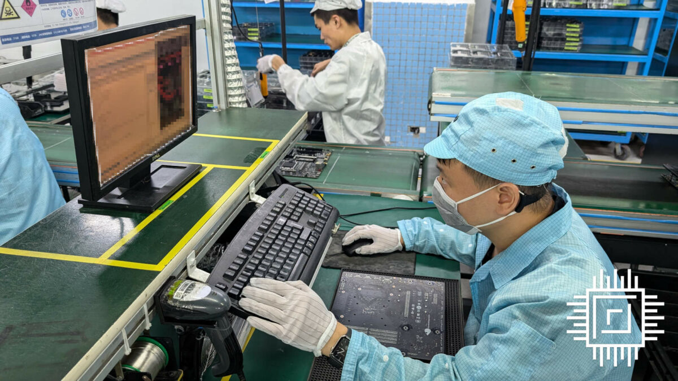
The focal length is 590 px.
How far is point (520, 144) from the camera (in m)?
1.057
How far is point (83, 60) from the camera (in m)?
0.920
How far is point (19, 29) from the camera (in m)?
1.573
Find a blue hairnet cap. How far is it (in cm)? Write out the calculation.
Location: (506, 138)
Edges: (429, 142), (566, 144)
Apparent size = √((566 − 429)² + (144 − 142)²) = 137 px
Physical size ≈ 25.0 cm
Distance = focal length × physical size ÷ apparent size = 590 × 25.0 ÷ 137 = 107.7 cm
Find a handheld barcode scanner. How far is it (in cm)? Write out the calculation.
Location: (204, 316)
Edges: (169, 280), (244, 379)
Apparent size = √((244 − 169)² + (379 − 280)²) = 124 px
Physical size ≈ 20.1 cm
Distance = focal length × physical size ÷ apparent size = 590 × 20.1 ÷ 124 = 95.6 cm
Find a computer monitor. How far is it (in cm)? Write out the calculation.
Location: (131, 111)
Edges: (122, 207), (139, 24)
Apparent size = √((139 − 122)² + (207 − 24)²) = 184 px
Physical size ≈ 34.1 cm
Distance = focal length × physical size ÷ apparent size = 590 × 34.1 ÷ 184 = 109.3 cm
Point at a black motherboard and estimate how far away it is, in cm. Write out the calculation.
Location: (394, 310)
Edges: (337, 289), (444, 331)
Apparent size = √((444 − 337)² + (331 − 289)²) = 115 px
Physical size ≈ 24.6 cm
Distance = focal length × physical size ÷ apparent size = 590 × 24.6 ÷ 115 = 126.2 cm
